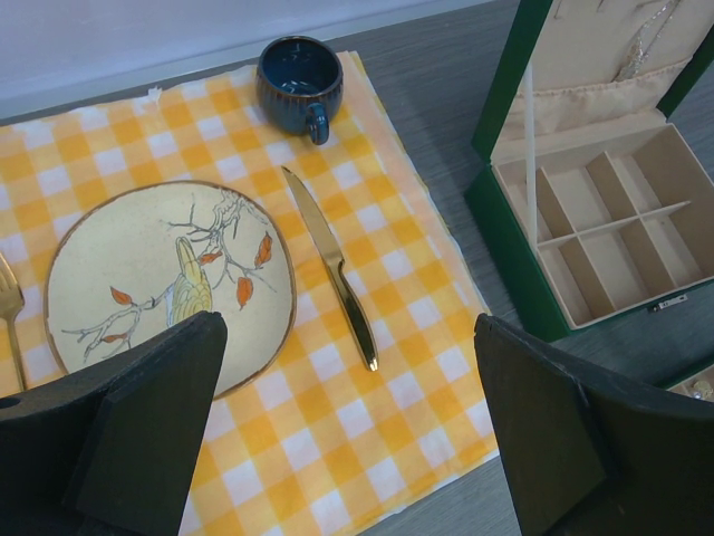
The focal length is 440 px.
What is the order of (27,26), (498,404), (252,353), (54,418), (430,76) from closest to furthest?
(54,418) < (498,404) < (252,353) < (27,26) < (430,76)

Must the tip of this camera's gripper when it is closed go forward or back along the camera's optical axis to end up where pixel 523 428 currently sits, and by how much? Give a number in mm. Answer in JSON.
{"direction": "back", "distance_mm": 41}

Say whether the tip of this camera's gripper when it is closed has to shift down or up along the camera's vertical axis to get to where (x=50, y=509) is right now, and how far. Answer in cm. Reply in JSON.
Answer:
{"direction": "down", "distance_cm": 1.8}

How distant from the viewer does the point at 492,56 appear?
53.5 centimetres

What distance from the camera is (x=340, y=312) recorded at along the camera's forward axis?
0.39m

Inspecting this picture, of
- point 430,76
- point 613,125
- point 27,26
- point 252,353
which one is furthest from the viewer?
point 430,76

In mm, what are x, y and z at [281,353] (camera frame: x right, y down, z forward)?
(-65, 70, 372)

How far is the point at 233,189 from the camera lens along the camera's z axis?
1.299ft

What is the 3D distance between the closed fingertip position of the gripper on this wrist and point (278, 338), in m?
0.22

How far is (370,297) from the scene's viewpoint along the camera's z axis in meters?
0.40

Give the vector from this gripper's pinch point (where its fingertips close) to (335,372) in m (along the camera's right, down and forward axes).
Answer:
(-0.016, 0.069, 0.224)

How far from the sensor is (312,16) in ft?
1.68

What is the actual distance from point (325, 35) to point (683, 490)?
553mm

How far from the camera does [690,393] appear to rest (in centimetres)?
41.0

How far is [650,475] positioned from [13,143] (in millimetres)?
515

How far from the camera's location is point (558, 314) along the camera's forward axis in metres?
0.37

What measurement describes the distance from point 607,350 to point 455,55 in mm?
375

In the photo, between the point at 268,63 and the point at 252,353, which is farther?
the point at 268,63

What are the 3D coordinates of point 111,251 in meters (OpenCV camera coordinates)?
(-0.210, -0.016, 0.369)

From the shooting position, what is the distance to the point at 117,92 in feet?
1.45

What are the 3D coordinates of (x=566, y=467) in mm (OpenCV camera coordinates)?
(42, 40, 87)

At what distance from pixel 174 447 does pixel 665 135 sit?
55.0 centimetres

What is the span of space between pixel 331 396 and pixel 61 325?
21.9cm

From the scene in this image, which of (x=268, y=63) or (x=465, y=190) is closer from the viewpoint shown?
(x=268, y=63)

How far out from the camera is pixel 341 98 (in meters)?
0.44

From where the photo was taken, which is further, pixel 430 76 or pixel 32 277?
pixel 430 76

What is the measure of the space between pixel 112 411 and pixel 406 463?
316mm
